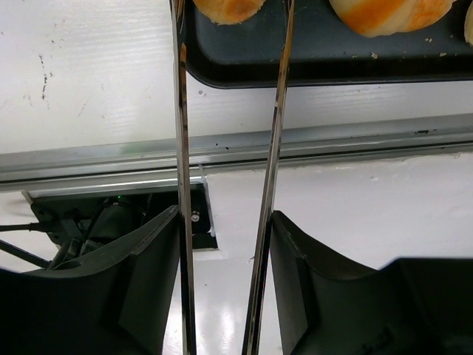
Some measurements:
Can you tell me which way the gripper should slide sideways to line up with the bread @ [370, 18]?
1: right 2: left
1
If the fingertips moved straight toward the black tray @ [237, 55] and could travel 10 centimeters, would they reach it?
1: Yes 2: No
2
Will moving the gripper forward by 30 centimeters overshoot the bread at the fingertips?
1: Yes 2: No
1
